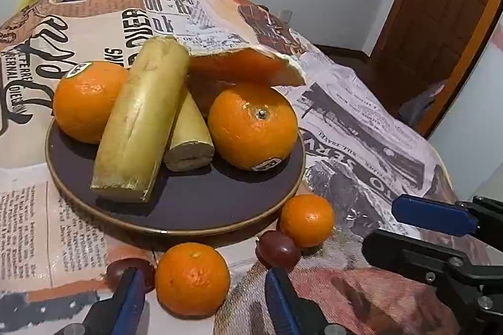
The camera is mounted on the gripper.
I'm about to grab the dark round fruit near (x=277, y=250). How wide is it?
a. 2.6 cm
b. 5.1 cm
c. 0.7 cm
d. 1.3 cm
a.
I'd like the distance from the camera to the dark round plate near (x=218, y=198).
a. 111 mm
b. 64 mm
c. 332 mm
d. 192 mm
d.
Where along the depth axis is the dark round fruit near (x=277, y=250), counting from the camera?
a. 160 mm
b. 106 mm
a.
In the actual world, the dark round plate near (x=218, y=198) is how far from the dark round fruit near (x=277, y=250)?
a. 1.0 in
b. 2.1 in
b.
